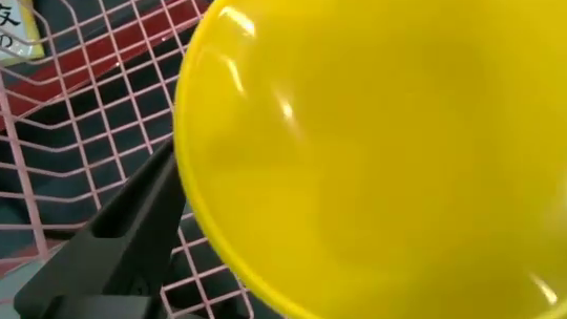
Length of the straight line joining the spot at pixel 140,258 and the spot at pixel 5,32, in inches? The vector from the spot at pixel 140,258 to the spot at pixel 5,32 has a length of 18.8 inches.
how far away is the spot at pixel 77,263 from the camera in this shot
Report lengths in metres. The spot at pixel 77,263 has a depth from the camera of 0.074 metres.
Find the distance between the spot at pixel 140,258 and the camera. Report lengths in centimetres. The spot at pixel 140,258 lies at roughly 8.3 centimetres from the camera.
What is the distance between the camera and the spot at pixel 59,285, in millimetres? The depth of the spot at pixel 59,285 is 69 millimetres.
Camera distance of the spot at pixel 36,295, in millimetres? The z-distance from the camera to the spot at pixel 36,295 is 68 millimetres.
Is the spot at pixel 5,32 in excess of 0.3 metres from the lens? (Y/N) Y.
